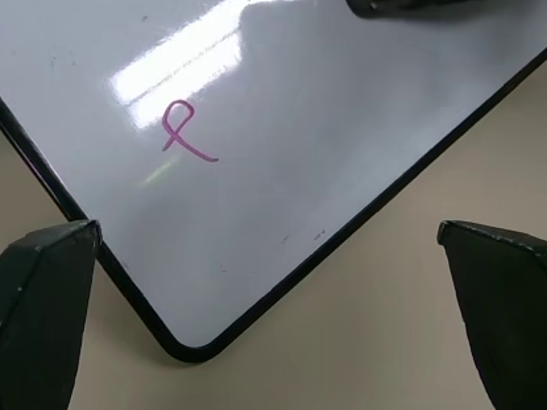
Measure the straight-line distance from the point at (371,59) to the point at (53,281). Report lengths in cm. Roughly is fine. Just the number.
17
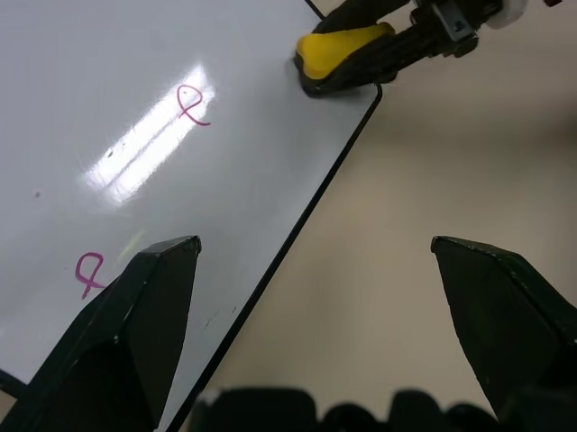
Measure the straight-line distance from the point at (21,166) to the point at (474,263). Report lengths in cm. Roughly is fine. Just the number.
17
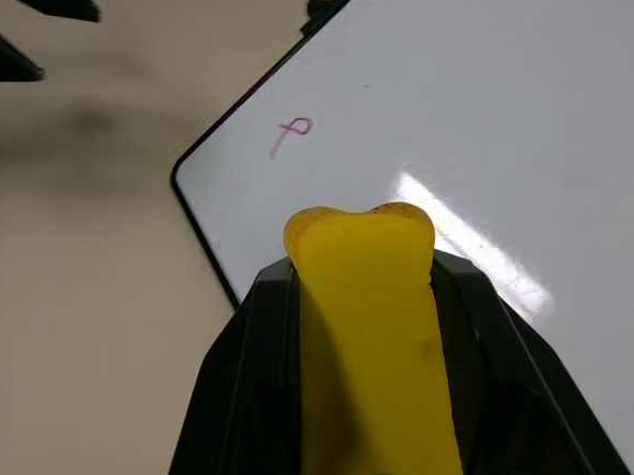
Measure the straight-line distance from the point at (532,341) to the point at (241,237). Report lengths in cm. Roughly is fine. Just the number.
15
